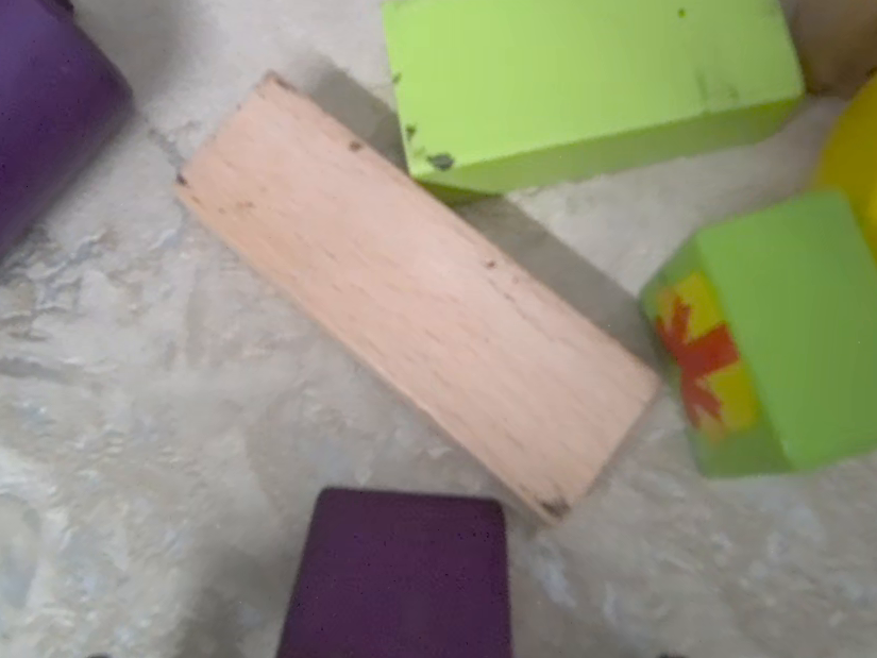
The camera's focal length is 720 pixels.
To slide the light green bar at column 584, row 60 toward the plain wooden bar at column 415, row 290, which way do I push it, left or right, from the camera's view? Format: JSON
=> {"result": "left"}
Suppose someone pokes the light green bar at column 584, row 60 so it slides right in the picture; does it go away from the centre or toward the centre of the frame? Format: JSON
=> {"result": "away from the centre"}
